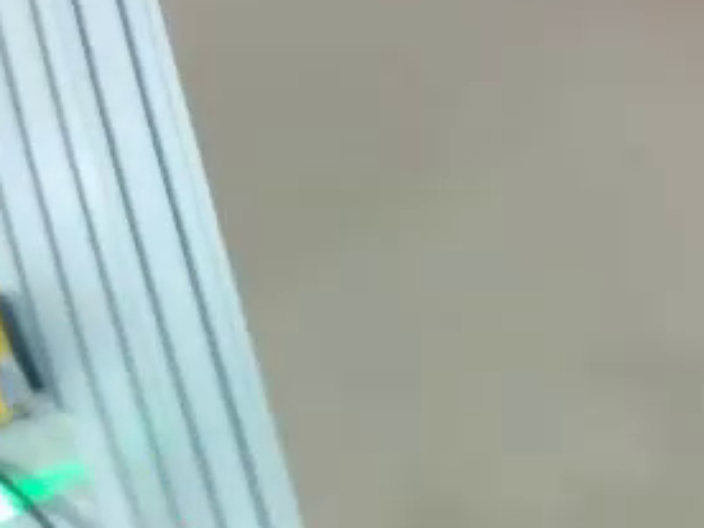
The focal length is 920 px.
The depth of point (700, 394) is 35.9 cm.
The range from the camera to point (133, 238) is 55.9 cm.
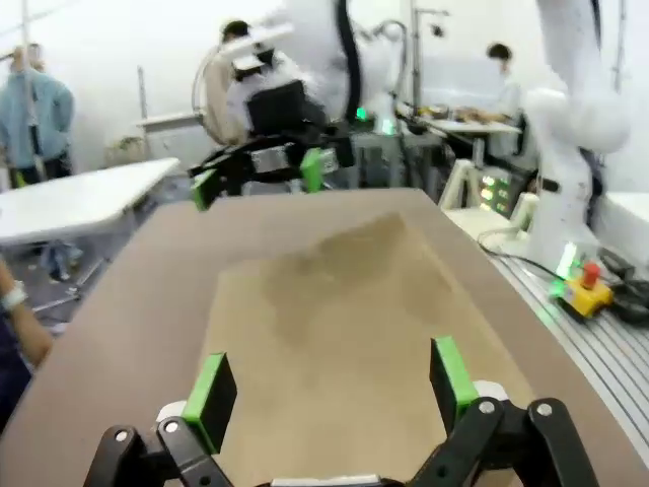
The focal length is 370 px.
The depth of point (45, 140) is 166.9 cm.
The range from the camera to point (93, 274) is 197.7 cm.
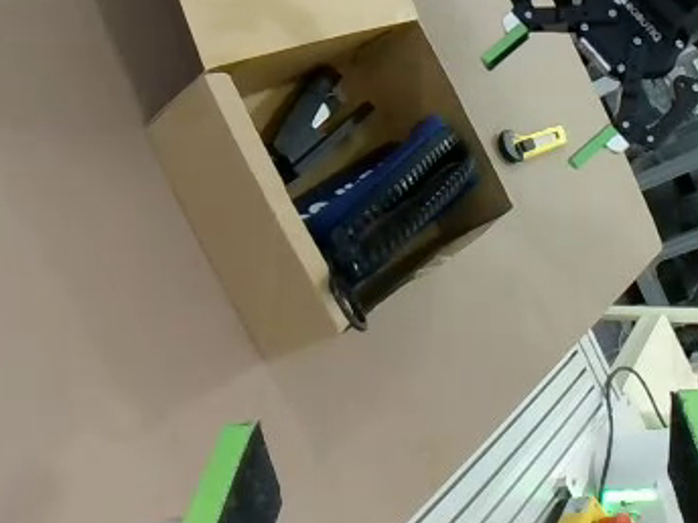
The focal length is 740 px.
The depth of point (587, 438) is 96.3 cm.
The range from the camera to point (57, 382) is 40.7 cm.
